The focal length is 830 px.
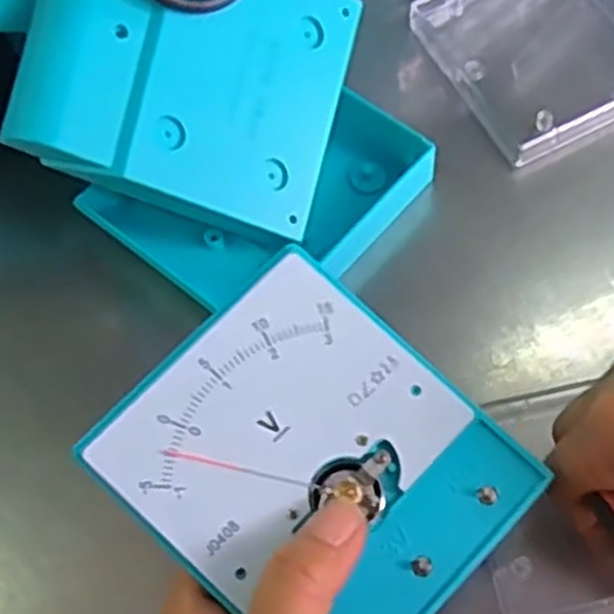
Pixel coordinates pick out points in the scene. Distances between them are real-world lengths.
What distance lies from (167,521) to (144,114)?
0.511ft

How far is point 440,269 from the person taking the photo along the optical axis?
35.8cm

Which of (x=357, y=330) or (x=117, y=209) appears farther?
(x=117, y=209)

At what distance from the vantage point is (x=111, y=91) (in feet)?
1.063

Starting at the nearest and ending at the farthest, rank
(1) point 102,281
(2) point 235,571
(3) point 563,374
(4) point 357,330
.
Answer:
(2) point 235,571 → (4) point 357,330 → (3) point 563,374 → (1) point 102,281

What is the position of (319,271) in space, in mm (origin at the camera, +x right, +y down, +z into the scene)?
(4, -11, 273)

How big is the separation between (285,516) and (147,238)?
0.151 meters

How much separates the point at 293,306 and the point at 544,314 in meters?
0.127

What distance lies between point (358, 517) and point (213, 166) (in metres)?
0.158

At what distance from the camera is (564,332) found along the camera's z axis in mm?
335

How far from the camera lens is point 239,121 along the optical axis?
33.7 cm

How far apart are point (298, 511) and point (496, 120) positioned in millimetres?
221

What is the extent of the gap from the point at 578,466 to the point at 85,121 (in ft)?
0.696

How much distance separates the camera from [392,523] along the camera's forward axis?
24.6 cm

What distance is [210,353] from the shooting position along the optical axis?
264 millimetres

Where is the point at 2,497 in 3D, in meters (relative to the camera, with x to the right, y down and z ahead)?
(-0.115, 0.073, 0.317)

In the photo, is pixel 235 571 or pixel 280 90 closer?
pixel 235 571

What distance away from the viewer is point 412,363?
0.858ft

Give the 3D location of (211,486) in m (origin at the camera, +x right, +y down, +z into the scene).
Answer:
(-0.029, 0.054, 0.249)

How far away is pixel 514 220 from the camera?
36.3cm

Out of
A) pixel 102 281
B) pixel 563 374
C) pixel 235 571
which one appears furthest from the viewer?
pixel 102 281

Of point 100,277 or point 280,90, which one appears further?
point 100,277

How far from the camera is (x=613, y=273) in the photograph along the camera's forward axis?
13.53 inches
